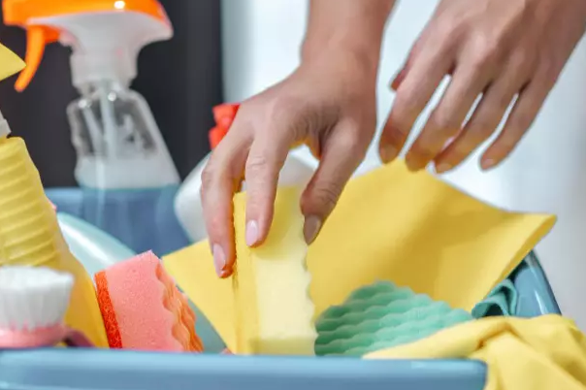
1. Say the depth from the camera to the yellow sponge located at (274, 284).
I'd estimate 77 cm.
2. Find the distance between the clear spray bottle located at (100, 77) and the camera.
Roughly 111 cm from the viewpoint.
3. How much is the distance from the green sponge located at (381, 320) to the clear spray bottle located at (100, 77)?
40 cm
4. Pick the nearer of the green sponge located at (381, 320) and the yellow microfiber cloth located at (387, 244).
The green sponge.
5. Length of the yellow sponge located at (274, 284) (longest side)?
9 cm, roughly.
